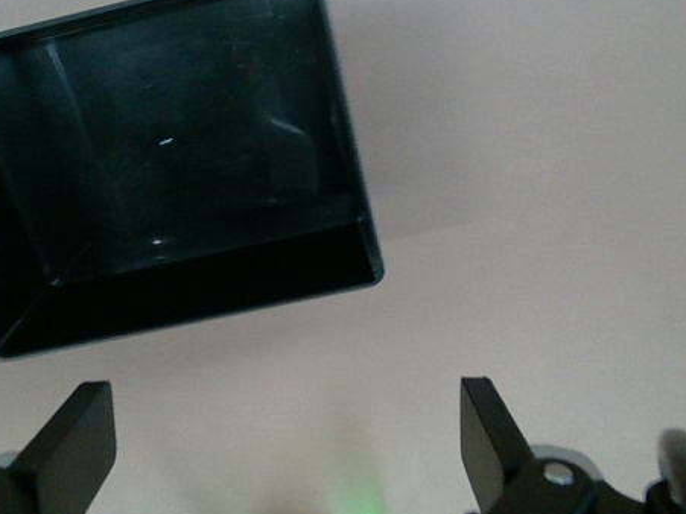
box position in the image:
(169, 155)
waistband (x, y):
no waistband in view
